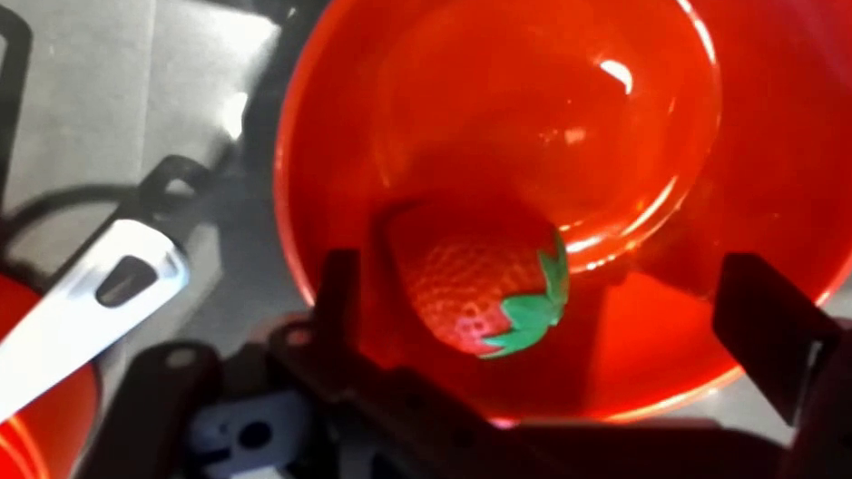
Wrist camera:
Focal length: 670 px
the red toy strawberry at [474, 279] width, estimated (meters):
0.046
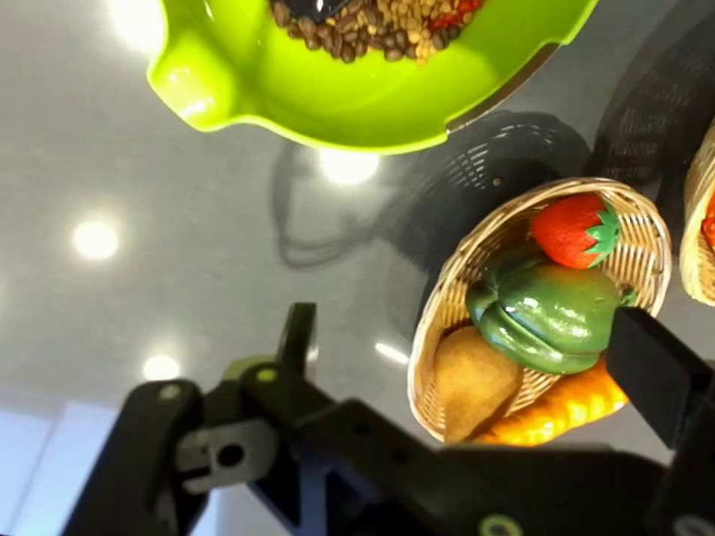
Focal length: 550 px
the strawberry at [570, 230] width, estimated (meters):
0.046
